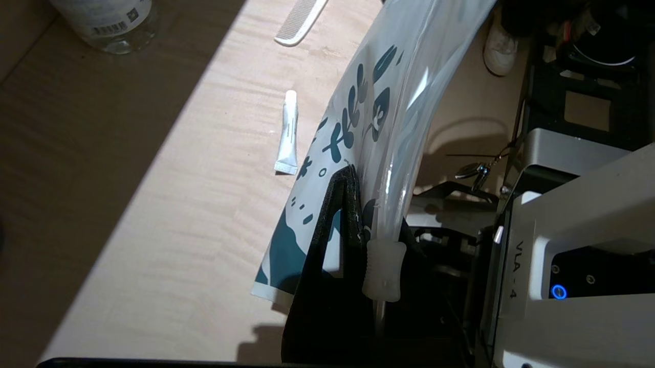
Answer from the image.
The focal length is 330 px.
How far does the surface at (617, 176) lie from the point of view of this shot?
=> 10.1in
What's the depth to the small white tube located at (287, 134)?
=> 11.1in
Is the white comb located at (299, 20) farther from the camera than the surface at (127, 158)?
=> Yes
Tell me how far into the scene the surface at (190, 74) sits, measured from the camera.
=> 11.6in
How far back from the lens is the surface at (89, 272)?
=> 9.3in
